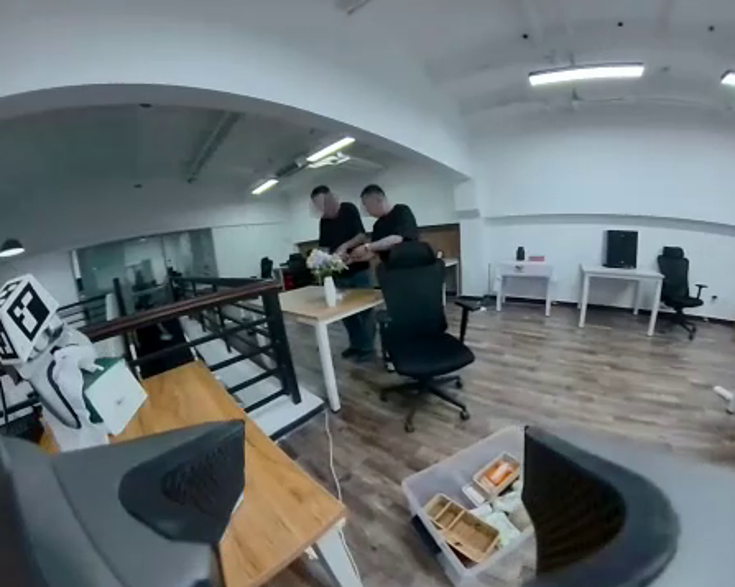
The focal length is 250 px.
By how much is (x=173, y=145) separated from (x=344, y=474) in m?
5.864

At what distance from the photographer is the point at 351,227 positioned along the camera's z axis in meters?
2.281

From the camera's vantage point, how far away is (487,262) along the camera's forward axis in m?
4.053

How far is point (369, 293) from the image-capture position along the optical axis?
2141 millimetres

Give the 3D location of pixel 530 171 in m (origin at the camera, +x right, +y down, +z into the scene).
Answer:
(2.455, -1.903, 3.183)

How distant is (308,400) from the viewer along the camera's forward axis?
1793 mm

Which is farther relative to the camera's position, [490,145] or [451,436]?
[490,145]

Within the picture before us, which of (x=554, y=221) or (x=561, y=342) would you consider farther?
(x=554, y=221)

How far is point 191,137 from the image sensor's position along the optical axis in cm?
370.1

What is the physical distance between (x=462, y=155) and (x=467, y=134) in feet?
1.901

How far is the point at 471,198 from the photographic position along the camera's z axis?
3.818 meters

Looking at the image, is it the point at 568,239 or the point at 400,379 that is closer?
the point at 400,379

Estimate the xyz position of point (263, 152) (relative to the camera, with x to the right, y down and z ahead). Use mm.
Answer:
(-2255, -3075, 4862)

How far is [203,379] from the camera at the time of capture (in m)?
0.841

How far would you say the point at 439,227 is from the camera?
459.8 cm

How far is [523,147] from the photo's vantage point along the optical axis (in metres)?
3.137

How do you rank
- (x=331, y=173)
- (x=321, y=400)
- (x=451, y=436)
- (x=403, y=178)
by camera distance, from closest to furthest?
(x=451, y=436)
(x=321, y=400)
(x=403, y=178)
(x=331, y=173)

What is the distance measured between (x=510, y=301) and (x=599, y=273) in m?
1.701

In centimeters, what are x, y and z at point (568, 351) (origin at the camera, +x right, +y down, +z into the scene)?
(205.6, 57.1, 206.8)

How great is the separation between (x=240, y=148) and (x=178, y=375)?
522.9 centimetres

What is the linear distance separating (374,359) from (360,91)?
8.442 ft

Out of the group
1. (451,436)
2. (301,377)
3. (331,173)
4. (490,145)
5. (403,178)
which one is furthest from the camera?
(331,173)

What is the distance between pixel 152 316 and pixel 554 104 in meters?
4.953
